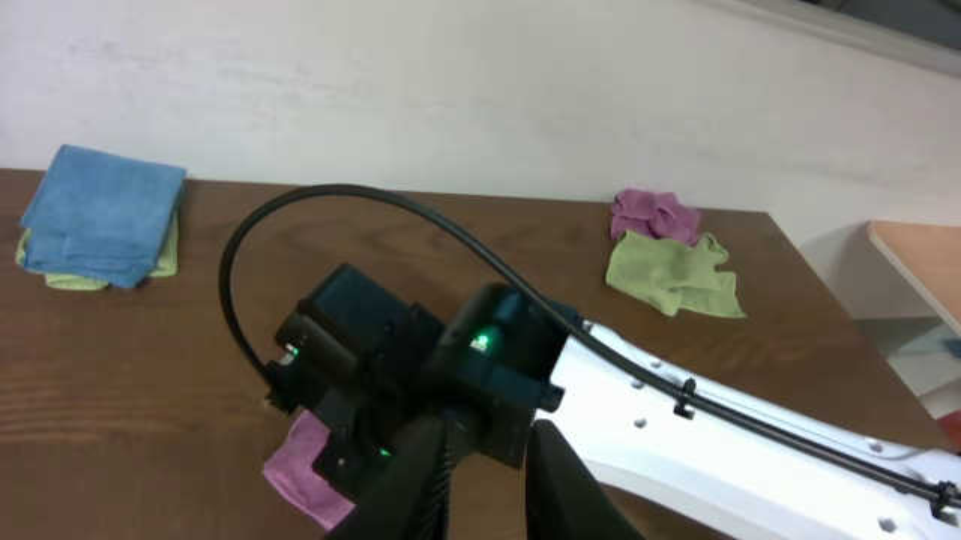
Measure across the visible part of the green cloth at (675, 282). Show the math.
Actual size: about 11.8 cm
Opposite edges: (675, 314), (677, 242)
Size in the image = sqrt((677 - 675)^2 + (314 - 242)^2) = 72 px
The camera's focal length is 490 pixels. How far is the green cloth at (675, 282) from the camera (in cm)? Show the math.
Depth = focal length * actual size / size in the image = 490 * 11.8 / 72 = 80.3 cm
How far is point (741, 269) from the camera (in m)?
0.91
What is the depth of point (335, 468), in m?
0.34
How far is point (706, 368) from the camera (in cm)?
72.0
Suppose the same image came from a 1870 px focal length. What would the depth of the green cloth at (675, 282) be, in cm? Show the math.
Depth = focal length * actual size / size in the image = 1870 * 11.8 / 72 = 306.5 cm
